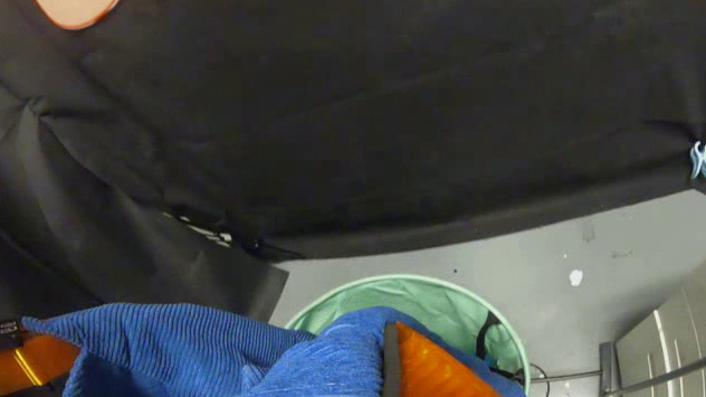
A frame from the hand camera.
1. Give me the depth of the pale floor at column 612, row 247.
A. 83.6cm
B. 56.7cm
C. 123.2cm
A
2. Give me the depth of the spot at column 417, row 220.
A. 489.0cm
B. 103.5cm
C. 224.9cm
B
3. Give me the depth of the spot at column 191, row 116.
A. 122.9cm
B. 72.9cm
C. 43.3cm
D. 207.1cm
B
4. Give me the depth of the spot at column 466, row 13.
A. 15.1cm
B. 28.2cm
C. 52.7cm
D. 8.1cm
C
